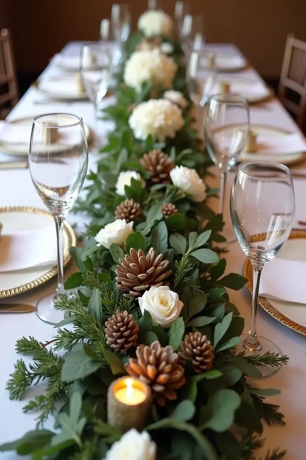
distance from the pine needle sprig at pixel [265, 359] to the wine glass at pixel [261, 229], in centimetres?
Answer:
14 centimeters
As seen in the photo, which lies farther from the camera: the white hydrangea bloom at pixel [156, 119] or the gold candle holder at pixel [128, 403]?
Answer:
the white hydrangea bloom
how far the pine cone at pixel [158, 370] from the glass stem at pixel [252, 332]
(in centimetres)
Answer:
19 centimeters
